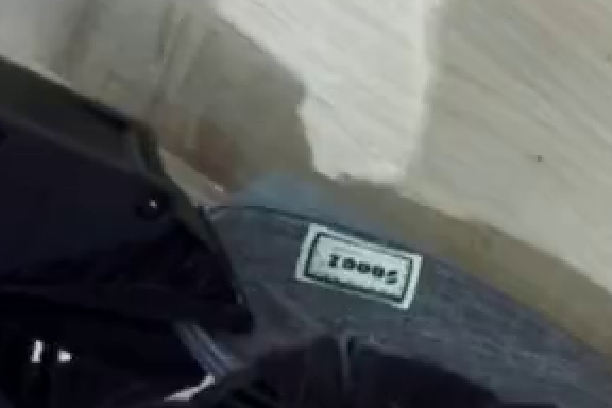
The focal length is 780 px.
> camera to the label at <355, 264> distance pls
It's 23.9 centimeters away.
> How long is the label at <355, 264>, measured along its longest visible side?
Best guess, 3.7 centimeters.
